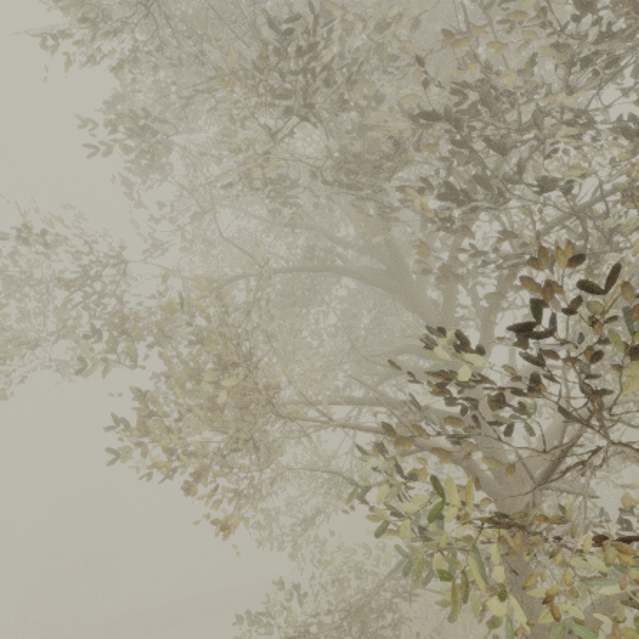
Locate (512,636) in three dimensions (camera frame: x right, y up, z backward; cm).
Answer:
(107, -173, -269)

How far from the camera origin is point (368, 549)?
1037 cm

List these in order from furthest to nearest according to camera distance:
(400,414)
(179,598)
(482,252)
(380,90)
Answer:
(179,598)
(380,90)
(400,414)
(482,252)

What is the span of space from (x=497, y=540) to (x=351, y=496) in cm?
130

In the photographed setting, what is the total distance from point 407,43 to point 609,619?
247 inches

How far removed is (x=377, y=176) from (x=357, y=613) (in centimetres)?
836

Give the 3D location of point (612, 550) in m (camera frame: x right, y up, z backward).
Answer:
(1.65, -1.28, -2.67)

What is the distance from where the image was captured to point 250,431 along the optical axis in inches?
249

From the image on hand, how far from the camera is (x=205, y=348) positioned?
5.88m

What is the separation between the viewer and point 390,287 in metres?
8.96

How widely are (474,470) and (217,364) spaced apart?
13.5 ft

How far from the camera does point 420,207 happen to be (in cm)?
492

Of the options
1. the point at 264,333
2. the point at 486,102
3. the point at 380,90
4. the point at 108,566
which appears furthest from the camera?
the point at 108,566

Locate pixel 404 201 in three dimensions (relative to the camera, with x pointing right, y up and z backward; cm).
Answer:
(122, 170, -631)

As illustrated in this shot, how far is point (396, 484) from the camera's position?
13.5 ft

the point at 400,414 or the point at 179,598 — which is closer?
the point at 400,414

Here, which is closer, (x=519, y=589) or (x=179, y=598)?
(x=519, y=589)

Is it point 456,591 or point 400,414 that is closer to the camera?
point 456,591

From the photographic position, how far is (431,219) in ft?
15.9

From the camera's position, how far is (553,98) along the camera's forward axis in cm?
379
